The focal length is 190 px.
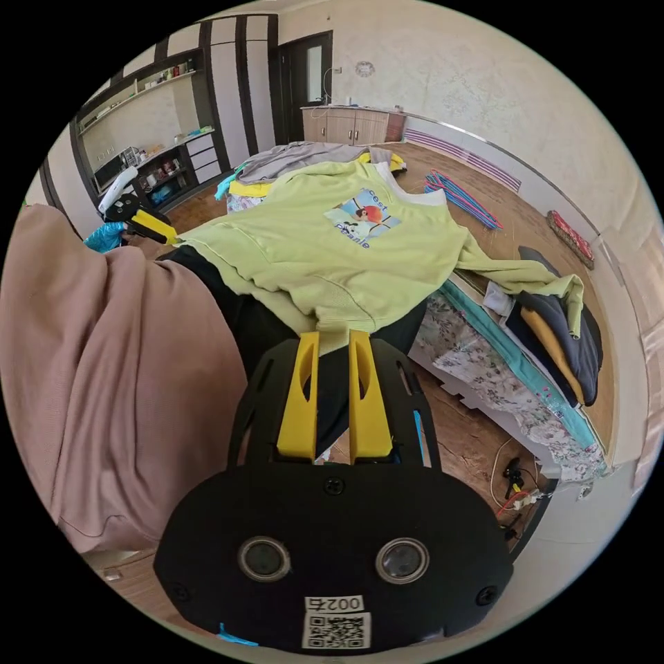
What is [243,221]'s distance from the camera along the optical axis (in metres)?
0.348

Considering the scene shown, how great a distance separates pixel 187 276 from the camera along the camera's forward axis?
20.7cm

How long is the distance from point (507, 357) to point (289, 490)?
1.920 feet

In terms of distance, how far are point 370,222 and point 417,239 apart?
0.132 meters

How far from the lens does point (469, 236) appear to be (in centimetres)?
45.5

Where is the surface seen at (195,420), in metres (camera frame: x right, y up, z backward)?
(-0.108, -0.067, -0.120)

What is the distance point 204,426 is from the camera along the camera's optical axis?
4.87 inches

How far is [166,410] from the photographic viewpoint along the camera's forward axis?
10.3 cm

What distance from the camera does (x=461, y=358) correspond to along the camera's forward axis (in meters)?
0.533

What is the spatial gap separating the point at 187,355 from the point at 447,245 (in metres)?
0.583

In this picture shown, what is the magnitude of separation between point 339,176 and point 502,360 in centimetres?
77.2

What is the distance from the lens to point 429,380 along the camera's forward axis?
0.894 m

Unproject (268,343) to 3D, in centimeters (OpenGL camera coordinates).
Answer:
(-7.3, -1.0, -20.8)

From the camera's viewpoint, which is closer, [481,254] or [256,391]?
[256,391]

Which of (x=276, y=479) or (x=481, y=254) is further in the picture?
(x=481, y=254)

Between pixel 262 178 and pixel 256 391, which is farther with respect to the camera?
pixel 262 178

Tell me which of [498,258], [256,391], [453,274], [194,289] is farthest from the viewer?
[498,258]

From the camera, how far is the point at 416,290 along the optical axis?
0.310m

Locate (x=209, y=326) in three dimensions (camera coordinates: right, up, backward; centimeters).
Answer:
(-13.0, 0.8, -17.7)

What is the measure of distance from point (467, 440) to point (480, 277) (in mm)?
821

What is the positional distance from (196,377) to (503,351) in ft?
2.017

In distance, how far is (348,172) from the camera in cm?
54.1

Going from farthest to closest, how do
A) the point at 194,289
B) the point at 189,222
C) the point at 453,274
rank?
the point at 189,222 → the point at 453,274 → the point at 194,289
